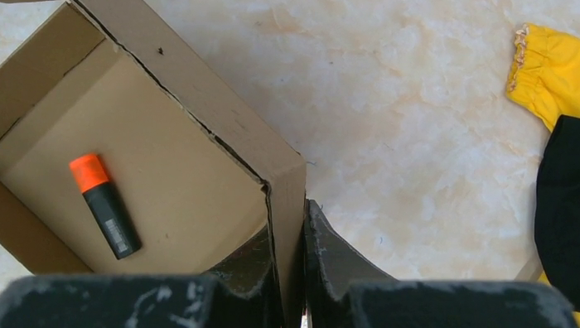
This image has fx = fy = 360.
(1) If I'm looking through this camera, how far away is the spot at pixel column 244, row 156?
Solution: That's 3.8 in.
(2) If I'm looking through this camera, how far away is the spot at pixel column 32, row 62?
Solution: That's 13.1 in.
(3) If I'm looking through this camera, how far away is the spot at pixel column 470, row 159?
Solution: That's 14.1 in.
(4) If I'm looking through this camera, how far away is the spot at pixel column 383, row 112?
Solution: That's 14.4 in.
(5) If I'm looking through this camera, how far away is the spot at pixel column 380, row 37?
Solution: That's 14.6 in.
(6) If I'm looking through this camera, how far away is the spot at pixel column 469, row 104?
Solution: That's 14.3 in.
